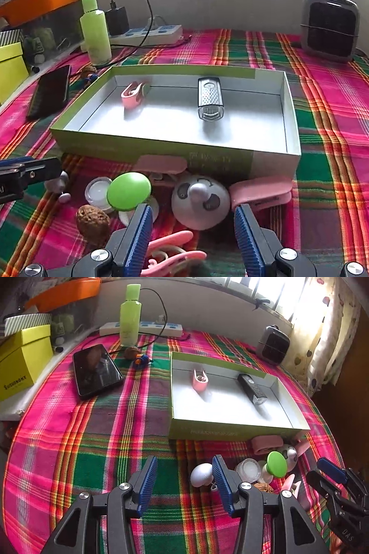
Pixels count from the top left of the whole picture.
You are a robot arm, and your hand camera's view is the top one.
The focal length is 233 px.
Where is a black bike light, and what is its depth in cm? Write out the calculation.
Location: (208, 98)
Edges: (198, 99), (222, 99)
Apparent span = 222 - 198 = 24 px
True span: about 2.6 cm
Depth = focal length * true span / apparent span = 233 * 2.6 / 24 = 25.2 cm
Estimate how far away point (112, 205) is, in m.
0.151
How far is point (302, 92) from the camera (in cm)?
28.9
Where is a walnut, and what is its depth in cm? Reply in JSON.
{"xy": [92, 221], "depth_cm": 14.7}
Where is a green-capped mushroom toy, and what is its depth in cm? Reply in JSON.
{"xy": [129, 189], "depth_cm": 16.1}
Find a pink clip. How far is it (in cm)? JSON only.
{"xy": [132, 95], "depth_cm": 27.5}
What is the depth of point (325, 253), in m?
0.137
